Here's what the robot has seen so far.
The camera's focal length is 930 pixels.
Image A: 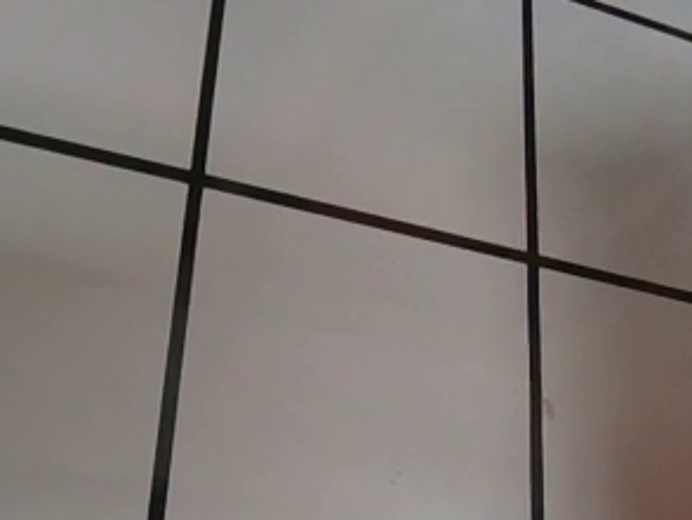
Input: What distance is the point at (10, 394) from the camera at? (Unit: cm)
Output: 20.0 cm
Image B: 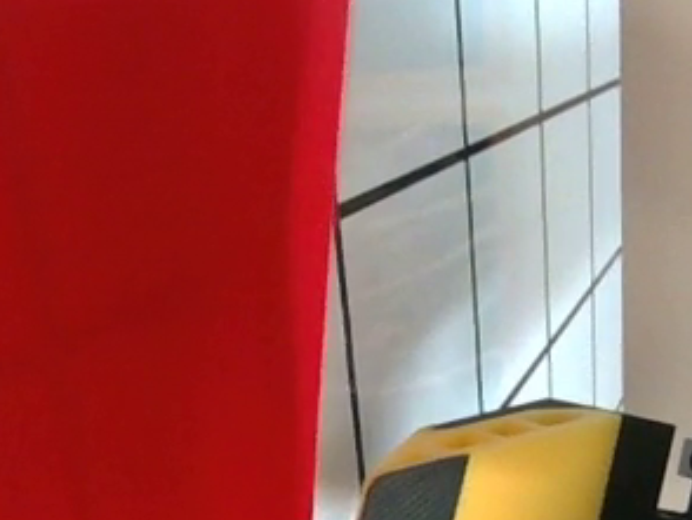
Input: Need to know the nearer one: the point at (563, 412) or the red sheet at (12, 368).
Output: the red sheet at (12, 368)
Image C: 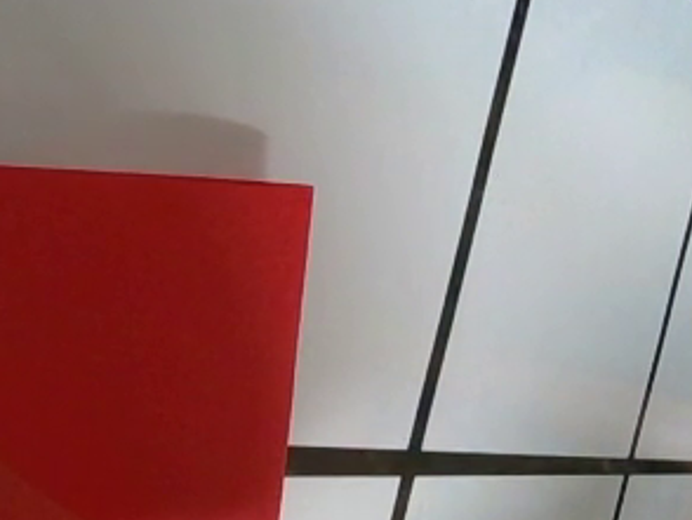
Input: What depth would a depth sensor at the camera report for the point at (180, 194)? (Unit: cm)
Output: 9.1 cm
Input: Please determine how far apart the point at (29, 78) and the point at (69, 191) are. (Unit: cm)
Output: 1.0 cm
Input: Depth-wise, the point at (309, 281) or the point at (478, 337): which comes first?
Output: the point at (309, 281)
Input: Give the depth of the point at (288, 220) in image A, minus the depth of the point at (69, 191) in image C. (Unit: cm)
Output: 16.3 cm
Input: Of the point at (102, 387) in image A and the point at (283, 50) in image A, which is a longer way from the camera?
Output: the point at (283, 50) in image A
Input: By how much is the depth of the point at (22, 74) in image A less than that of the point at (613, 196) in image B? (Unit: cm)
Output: 32.7 cm
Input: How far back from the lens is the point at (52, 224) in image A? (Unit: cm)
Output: 21.9 cm
